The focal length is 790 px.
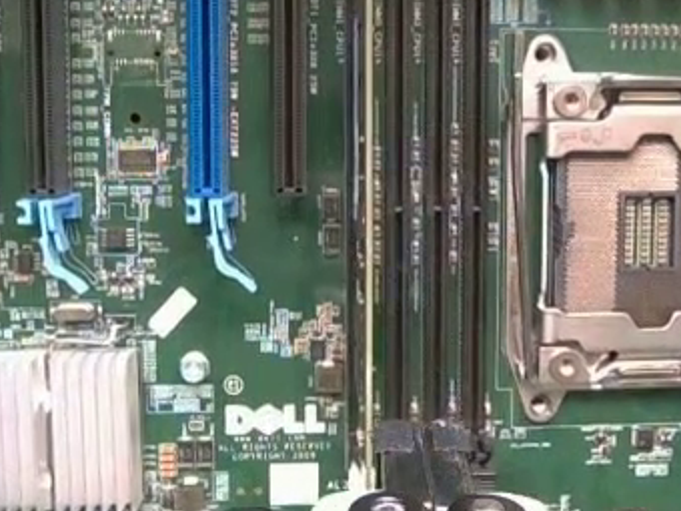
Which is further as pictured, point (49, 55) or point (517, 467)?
point (517, 467)

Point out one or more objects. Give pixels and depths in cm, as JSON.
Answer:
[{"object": "socket", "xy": [647, 219], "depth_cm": 20.8}]

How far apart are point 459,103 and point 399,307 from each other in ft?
0.183

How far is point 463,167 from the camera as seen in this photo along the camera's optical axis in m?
0.204

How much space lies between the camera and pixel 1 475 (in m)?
0.208

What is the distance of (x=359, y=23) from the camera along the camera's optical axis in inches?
7.30

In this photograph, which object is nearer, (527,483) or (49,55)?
(49,55)

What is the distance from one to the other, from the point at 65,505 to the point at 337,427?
0.237ft

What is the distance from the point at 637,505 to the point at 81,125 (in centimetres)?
18.3

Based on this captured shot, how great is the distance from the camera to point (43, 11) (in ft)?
0.633

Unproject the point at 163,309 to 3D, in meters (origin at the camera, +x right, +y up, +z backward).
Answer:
(-0.046, -0.014, -0.210)

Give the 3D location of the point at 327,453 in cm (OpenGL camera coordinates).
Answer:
(-0.3, -5.3, -21.8)

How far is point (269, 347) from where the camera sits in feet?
0.699

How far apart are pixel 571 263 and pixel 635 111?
43 mm

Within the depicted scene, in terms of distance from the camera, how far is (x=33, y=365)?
204 mm

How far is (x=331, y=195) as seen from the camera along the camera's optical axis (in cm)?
20.6

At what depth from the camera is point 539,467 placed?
0.220 meters
